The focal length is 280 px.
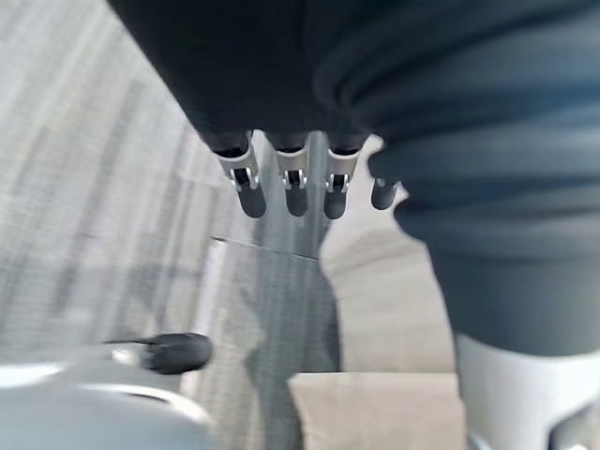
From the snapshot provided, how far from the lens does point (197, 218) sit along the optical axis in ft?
1.80

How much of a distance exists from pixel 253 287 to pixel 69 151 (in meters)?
0.41

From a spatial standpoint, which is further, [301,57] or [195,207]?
[195,207]

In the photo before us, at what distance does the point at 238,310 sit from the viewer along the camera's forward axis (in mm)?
534

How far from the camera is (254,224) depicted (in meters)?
0.59

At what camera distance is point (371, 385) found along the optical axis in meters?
0.33

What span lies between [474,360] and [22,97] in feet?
2.48

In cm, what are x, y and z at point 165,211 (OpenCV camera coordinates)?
(-26.6, -4.2, 53.1)

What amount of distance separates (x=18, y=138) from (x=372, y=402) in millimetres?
690

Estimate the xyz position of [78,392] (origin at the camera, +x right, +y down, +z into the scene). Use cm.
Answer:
(-13.9, 9.6, 17.1)

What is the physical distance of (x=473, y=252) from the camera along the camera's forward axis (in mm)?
63

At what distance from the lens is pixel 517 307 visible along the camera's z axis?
0.204 ft

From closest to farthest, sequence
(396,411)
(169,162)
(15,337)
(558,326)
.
(558,326) < (396,411) < (15,337) < (169,162)

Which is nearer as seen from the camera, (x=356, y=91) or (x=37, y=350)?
(x=356, y=91)

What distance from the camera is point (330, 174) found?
6.24 inches

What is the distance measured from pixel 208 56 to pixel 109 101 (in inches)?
25.51

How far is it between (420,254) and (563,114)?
32.1 cm

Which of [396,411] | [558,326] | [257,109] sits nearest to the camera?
[558,326]

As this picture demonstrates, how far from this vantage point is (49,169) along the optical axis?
48.4 centimetres

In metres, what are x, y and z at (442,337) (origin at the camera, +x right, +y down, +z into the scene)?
(0.146, 0.112, 0.308)

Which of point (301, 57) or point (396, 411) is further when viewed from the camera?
point (396, 411)

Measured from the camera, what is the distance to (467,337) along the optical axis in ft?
0.25

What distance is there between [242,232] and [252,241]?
27 mm
